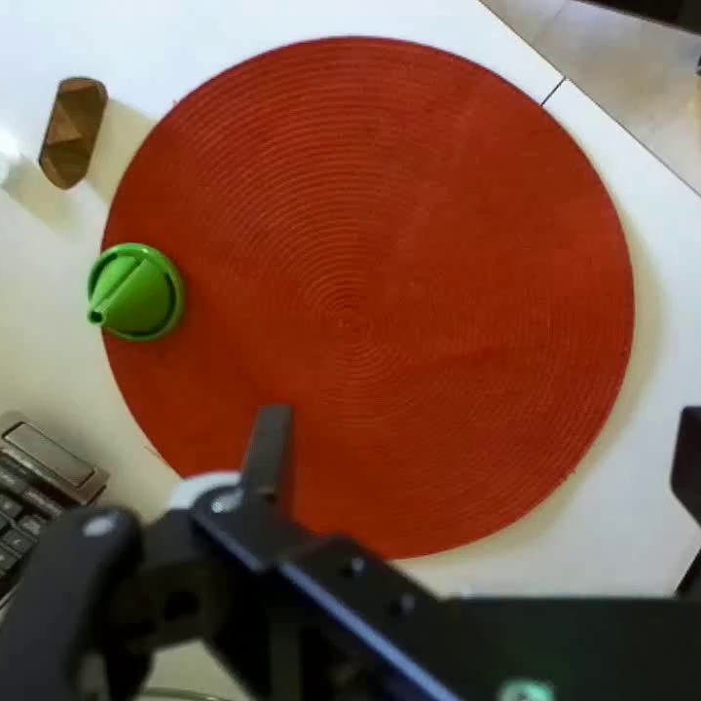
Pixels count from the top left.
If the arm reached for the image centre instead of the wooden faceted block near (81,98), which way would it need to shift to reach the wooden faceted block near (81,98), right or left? left
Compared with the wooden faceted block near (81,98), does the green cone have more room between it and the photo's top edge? yes
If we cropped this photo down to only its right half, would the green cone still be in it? no
